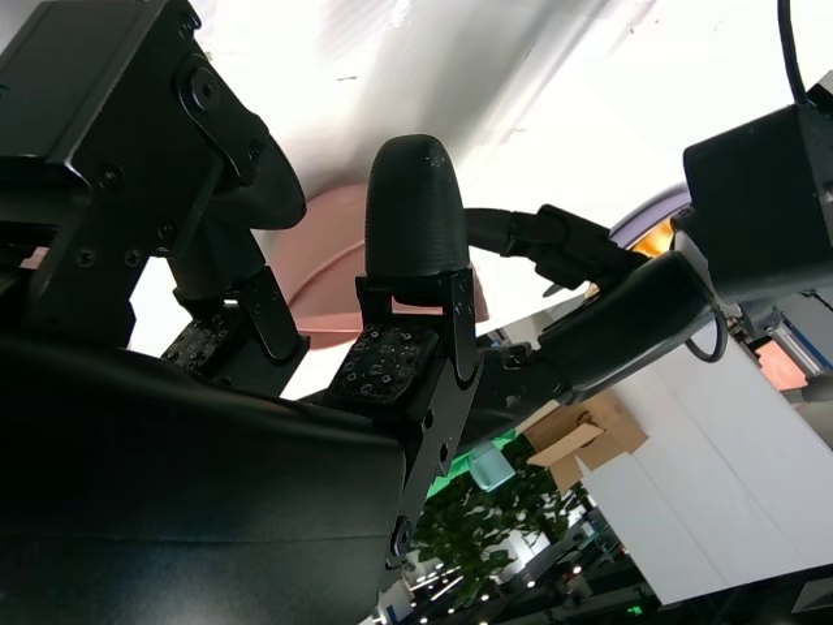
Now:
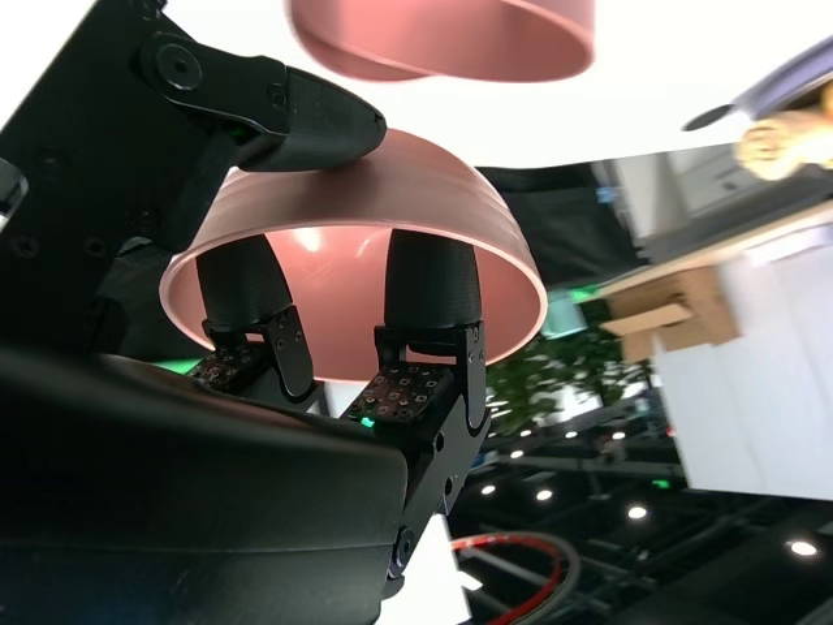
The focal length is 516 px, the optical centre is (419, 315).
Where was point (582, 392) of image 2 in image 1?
[528, 534]
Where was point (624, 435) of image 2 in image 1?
[582, 568]
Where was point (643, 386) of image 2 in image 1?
[582, 509]
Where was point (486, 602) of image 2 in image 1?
out of view
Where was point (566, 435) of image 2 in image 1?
[527, 586]
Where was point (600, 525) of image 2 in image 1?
out of view
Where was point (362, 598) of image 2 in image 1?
on the gripper
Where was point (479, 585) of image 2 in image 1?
out of view
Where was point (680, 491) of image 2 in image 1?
[655, 612]
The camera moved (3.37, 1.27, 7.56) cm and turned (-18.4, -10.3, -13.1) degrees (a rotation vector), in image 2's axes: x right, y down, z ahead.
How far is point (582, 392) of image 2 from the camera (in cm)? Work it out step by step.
In image 1: (528, 534)
Lens distortion: small
With the camera's turn undone = (528, 534) rotated by (18.4, 10.3, 13.1) degrees = (582, 391)
Parallax in y = 391 - 392 = -1 px, too small to triangulate
Estimated depth ≈ 426.6 cm
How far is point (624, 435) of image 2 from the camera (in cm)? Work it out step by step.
In image 1: (582, 568)
Lens distortion: small
With the camera's turn undone = (582, 568) rotated by (18.4, 10.3, 13.1) degrees = (624, 433)
Parallax in y = 433 - 435 = -2 px, too small to triangulate
Estimated depth ≈ 442.7 cm
